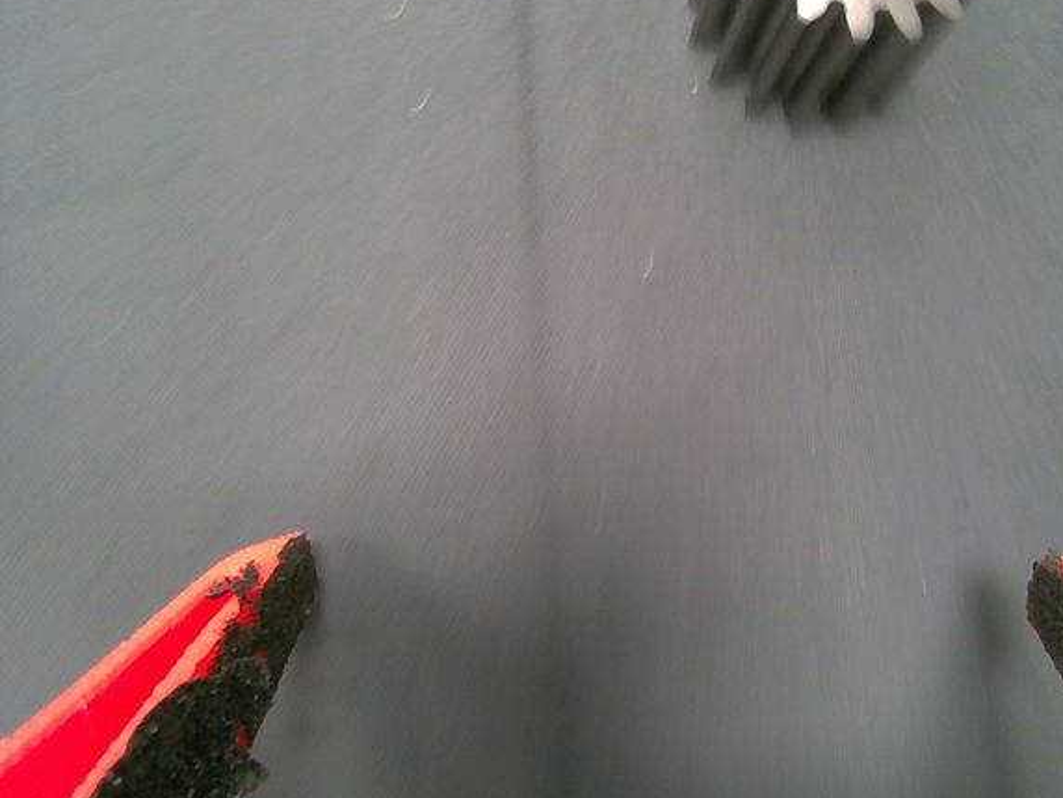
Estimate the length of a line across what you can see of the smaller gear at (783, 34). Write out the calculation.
True span ~ 4.3 cm
Opposite edges: (690, 34), (943, 34)
Span in the image = 943 - 690 = 253 px
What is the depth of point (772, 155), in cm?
13.0
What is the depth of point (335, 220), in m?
0.118
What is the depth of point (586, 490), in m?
0.116
